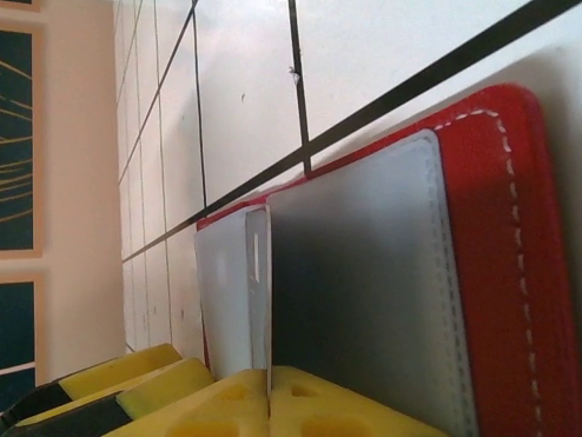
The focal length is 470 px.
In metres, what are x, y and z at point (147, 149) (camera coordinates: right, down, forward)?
(-0.113, -0.055, 0.361)

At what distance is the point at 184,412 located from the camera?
0.071 m

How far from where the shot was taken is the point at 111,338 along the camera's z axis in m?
0.606

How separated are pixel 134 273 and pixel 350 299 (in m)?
0.417

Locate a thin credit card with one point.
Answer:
[269, 289]

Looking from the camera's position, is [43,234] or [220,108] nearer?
[220,108]

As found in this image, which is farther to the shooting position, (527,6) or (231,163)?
(231,163)

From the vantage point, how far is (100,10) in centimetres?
67.0

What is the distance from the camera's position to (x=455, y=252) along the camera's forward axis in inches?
2.52

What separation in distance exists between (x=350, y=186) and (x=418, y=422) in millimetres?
40

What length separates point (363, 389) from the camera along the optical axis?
0.277ft

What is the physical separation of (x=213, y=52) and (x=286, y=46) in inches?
2.92

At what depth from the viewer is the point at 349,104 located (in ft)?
0.333

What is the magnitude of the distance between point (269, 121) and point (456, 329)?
9.3 centimetres

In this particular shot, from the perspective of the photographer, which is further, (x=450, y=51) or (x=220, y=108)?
(x=220, y=108)

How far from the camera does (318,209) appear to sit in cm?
9.7

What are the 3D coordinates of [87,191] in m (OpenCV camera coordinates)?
(-0.281, -0.038, 0.624)

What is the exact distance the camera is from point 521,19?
0.064 m
